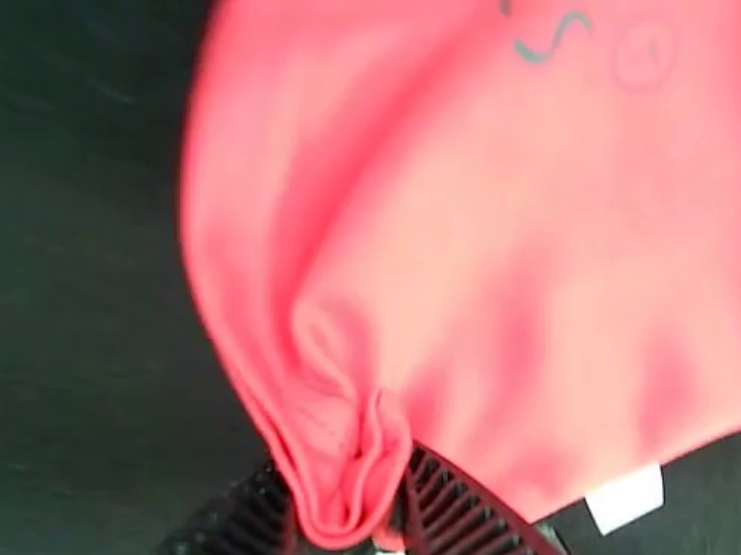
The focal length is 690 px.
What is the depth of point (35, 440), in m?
0.186
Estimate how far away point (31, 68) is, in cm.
13.5
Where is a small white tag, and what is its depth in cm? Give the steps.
Pixel: (626, 498)
Endpoints: (591, 515), (661, 480)
Span in the image = sqrt((661 - 591)^2 + (515 - 480)^2) = 78 px
Physical span ≈ 2.3 cm
Depth = focal length * physical span / span in the image = 690 * 2.3 / 78 = 20.3 cm
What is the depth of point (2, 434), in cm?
18.4
